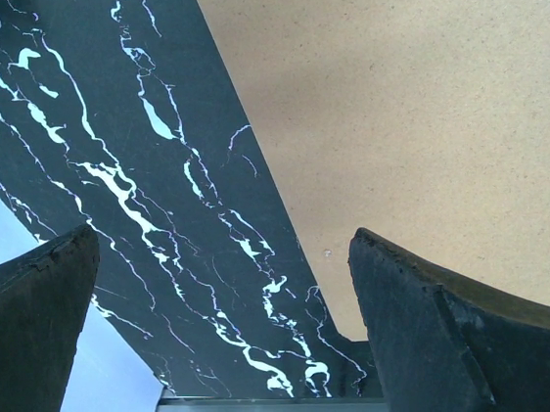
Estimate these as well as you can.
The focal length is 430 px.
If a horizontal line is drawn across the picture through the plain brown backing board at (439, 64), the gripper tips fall below it.
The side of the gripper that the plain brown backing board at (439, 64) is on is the right.
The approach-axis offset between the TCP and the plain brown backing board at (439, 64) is 7.2 cm.
